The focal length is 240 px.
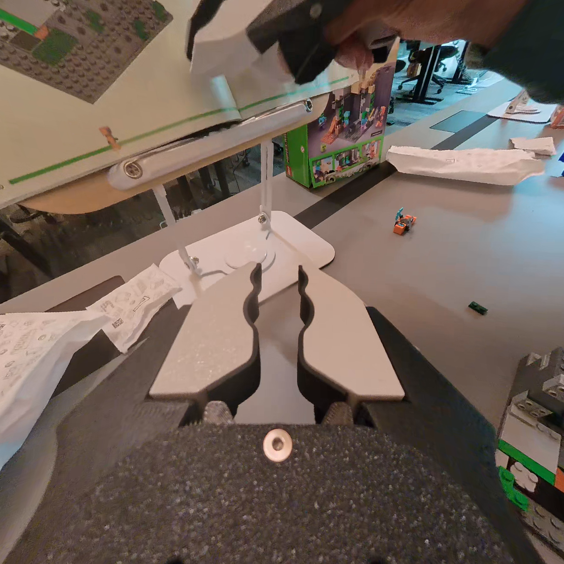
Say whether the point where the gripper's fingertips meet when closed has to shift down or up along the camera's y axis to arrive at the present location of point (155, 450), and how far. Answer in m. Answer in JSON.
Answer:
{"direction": "down", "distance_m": 0.043}

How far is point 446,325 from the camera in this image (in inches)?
10.13

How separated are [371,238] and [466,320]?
0.165 meters

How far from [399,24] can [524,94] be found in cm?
109.2

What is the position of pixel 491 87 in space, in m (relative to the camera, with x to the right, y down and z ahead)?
(0.943, -0.873, 1.063)

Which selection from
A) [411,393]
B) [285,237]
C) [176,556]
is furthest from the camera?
[285,237]

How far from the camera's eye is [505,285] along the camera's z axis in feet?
0.941

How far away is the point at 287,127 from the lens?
26.1 centimetres

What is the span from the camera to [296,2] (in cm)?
11.0

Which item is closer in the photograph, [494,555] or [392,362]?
[494,555]

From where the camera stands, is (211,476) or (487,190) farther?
(487,190)

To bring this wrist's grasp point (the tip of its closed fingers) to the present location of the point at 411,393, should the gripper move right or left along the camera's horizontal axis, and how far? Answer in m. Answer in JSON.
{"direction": "right", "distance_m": 0.036}

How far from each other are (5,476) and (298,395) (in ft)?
0.820

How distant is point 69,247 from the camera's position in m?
1.594

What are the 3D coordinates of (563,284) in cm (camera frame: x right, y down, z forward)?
(33.5, 0.3, 28.2)

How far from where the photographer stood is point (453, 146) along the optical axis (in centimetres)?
65.6

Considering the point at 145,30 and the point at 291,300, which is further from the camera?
the point at 291,300

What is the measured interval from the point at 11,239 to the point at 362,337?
1969 millimetres

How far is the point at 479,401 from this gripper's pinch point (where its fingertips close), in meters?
0.217

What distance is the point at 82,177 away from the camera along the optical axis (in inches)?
6.49

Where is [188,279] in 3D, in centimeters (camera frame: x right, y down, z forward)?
(-13.0, -0.4, 32.7)

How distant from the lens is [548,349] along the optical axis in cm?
23.3

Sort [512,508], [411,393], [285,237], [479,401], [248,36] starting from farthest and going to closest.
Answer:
[285,237], [479,401], [512,508], [248,36], [411,393]

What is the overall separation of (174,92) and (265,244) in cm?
20.6

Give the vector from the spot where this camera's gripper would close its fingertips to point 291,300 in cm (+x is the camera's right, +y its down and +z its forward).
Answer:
(1.4, 3.2, 15.2)

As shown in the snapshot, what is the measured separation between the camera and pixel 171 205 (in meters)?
1.813

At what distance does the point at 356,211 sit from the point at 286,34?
31.7 cm
